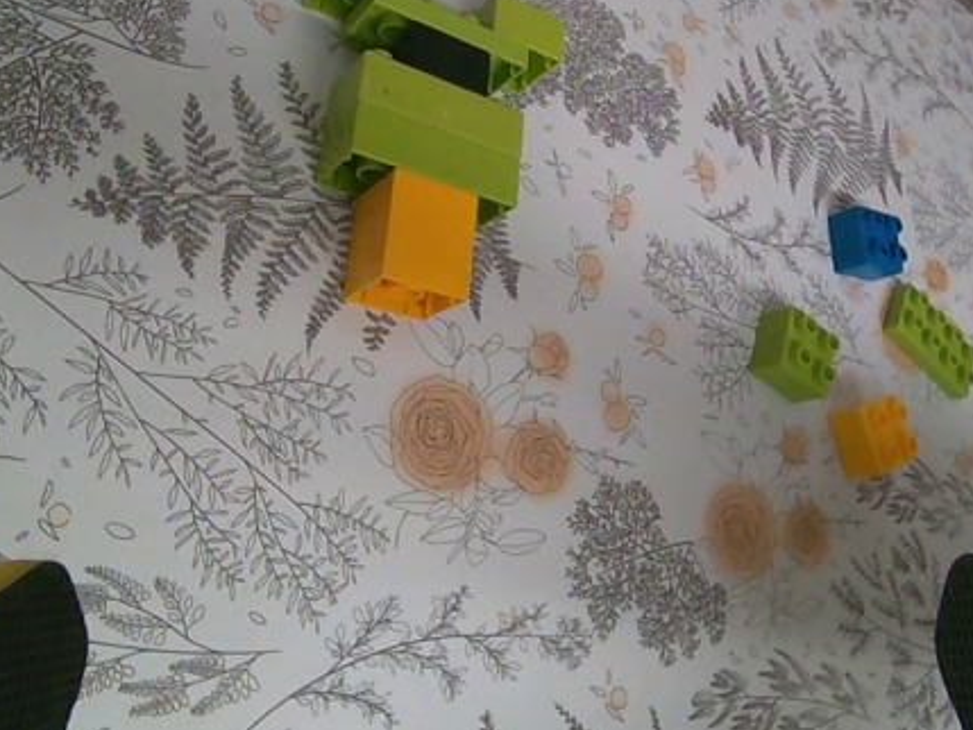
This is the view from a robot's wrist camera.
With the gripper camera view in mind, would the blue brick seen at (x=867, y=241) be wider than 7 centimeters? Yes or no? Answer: No.
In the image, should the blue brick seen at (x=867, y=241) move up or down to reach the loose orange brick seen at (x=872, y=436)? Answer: Down.
